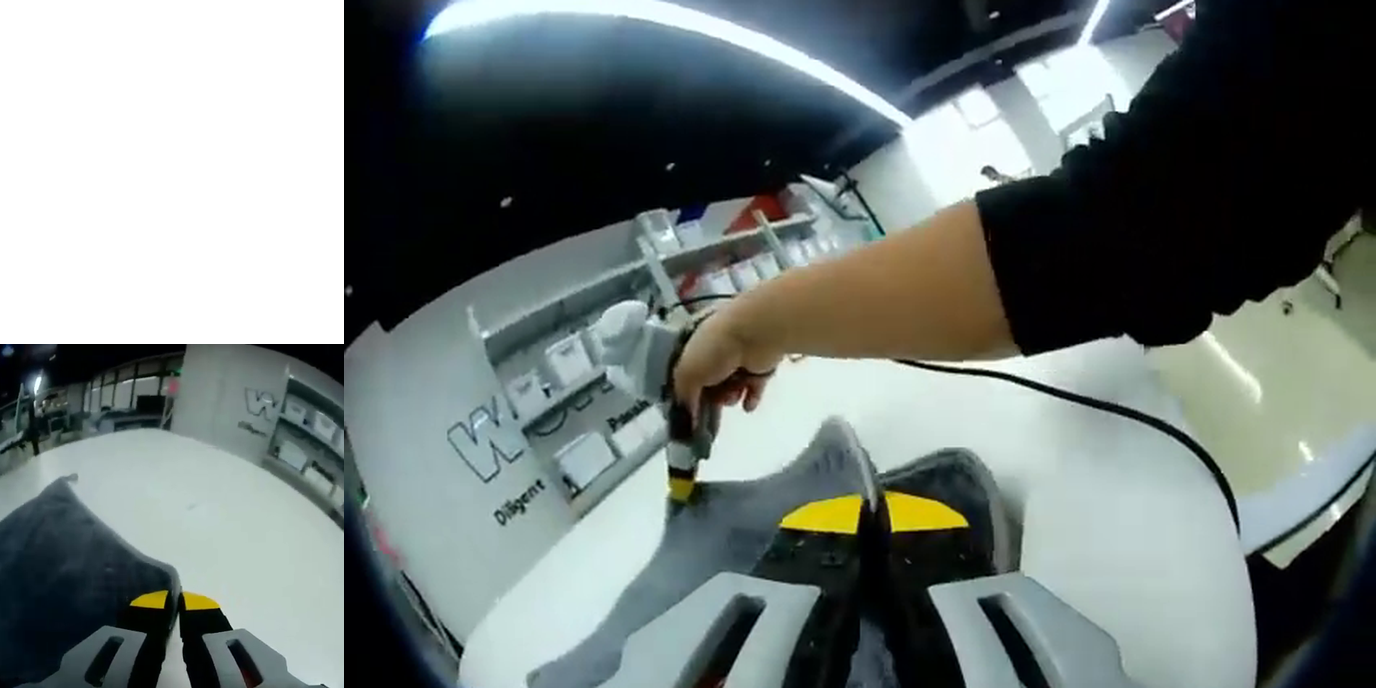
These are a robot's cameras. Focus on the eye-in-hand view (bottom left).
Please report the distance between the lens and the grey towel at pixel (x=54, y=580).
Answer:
Somewhere near 12.2 centimetres.
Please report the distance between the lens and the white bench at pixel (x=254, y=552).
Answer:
Somewhere near 22.5 centimetres.
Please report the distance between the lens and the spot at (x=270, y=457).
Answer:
Somewhere near 140.8 centimetres.
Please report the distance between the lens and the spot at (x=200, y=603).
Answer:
Somewhere near 8.2 centimetres.
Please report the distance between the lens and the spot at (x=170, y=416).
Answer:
Somewhere near 229.0 centimetres.
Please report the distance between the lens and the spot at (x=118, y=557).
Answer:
Somewhere near 16.4 centimetres.
